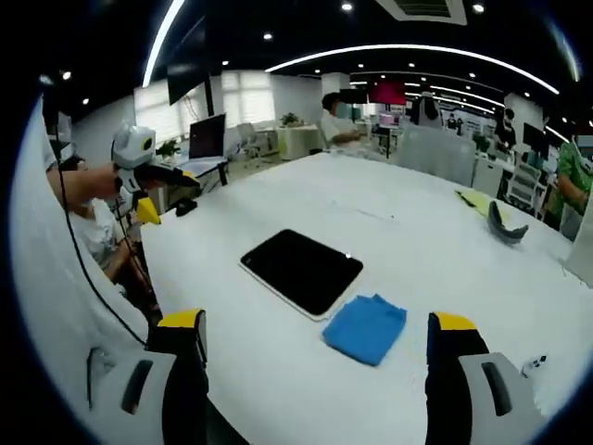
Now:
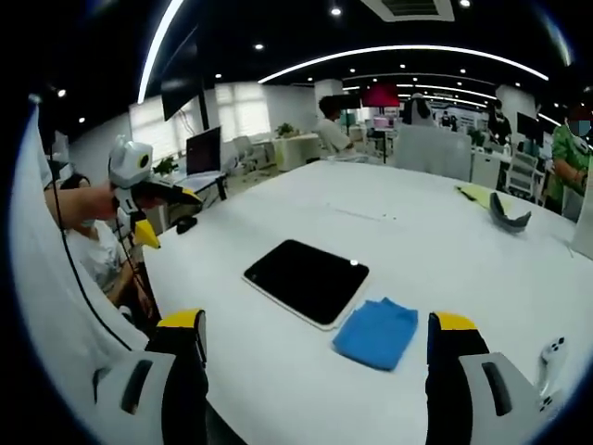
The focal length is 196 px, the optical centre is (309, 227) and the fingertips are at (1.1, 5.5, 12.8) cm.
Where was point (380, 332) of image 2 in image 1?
[369, 328]
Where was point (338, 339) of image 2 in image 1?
[328, 331]
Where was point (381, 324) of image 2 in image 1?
[370, 319]
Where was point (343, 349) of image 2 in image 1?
[332, 342]
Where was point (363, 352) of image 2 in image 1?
[352, 346]
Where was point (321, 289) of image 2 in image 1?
[314, 281]
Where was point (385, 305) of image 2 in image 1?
[376, 301]
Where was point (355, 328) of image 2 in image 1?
[345, 322]
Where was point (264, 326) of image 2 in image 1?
[258, 313]
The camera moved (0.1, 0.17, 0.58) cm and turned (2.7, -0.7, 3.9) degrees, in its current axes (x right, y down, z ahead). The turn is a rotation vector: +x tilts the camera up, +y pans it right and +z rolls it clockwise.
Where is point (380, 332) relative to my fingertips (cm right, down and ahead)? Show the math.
Match in image 1: (369, 328)
Lens distortion: too large to triangulate
Depth ≈ 24.7 cm
Right of the camera ≈ 10.6 cm
Down from the camera ≈ 15.6 cm
Offset = (right, down, depth) − fingertips = (10.6, 15.6, 24.7) − (1.1, 5.5, 12.8) = (9.5, 10.1, 11.9) cm
Is that point where the fingertips would close? no
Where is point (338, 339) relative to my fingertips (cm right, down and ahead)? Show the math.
Match in image 1: (328, 331)
Lens distortion: too large to triangulate
Depth ≈ 25.1 cm
Right of the camera ≈ 4.3 cm
Down from the camera ≈ 16.4 cm
Offset = (right, down, depth) − fingertips = (4.3, 16.4, 25.1) − (1.1, 5.5, 12.8) = (3.2, 10.9, 12.3) cm
Is that point where the fingertips would close? no
